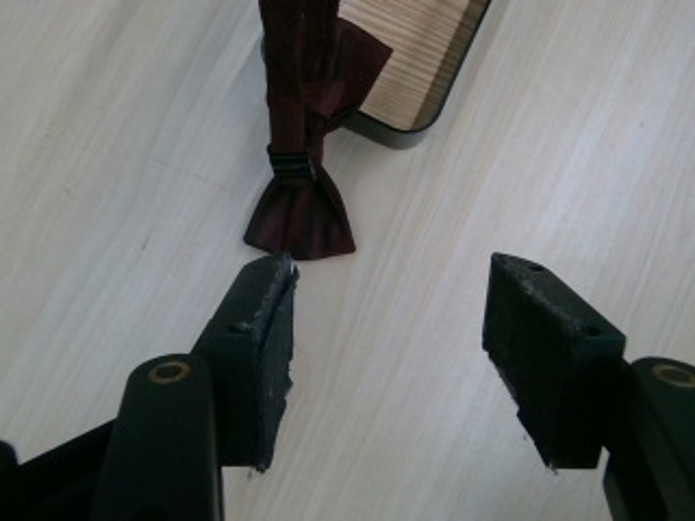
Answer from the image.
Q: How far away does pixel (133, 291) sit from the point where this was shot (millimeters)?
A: Approx. 258 mm.
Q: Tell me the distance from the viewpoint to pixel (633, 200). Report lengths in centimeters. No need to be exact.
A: Approx. 27 cm.
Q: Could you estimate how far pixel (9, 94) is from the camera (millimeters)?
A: Approx. 264 mm.
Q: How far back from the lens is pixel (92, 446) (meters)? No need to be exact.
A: Approx. 0.06 m.
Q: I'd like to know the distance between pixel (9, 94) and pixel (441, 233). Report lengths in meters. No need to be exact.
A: Approx. 0.26 m.
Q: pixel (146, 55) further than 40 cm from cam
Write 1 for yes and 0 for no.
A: 0
